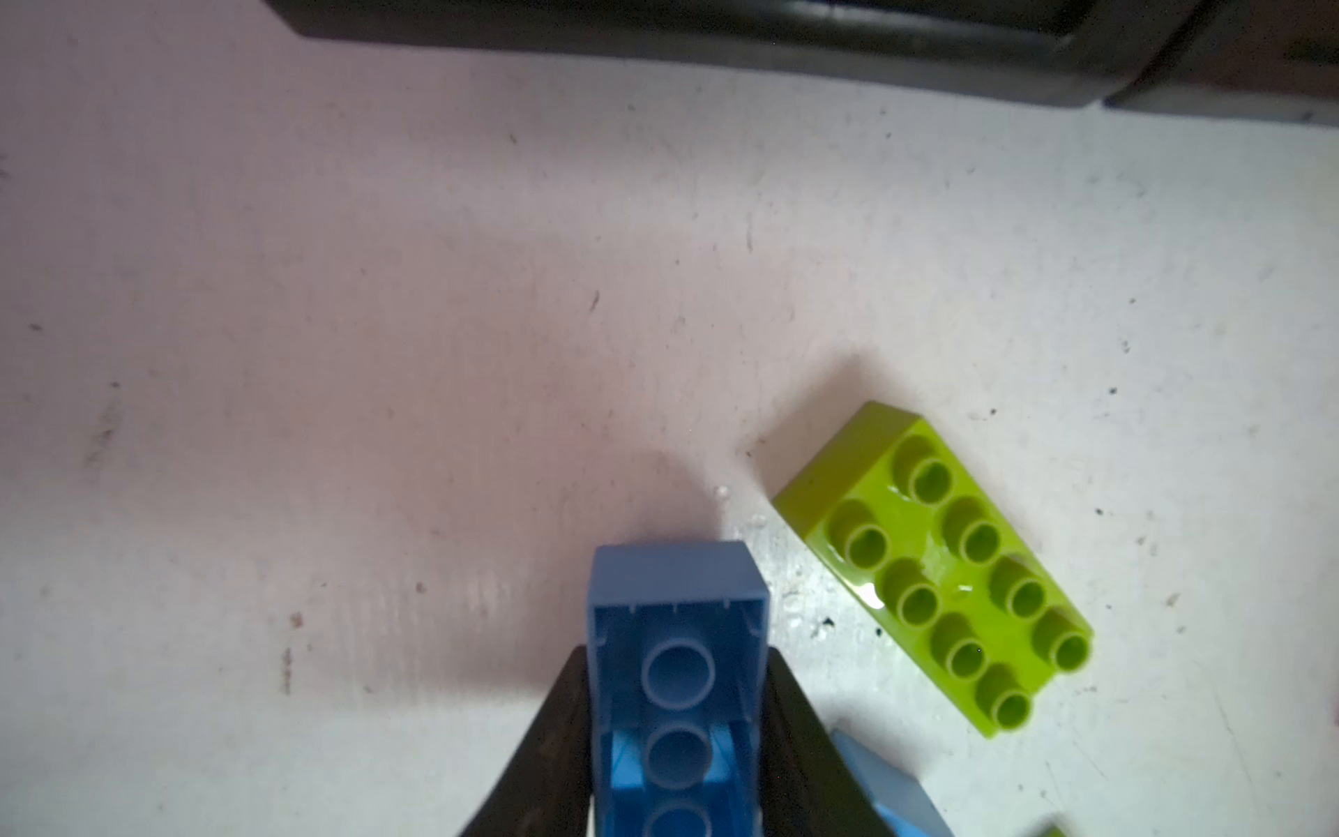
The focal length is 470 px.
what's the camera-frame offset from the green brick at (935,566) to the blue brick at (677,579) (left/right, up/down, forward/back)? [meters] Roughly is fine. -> left 0.05, then down 0.00, then back 0.01
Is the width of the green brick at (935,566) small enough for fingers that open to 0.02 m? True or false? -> False.
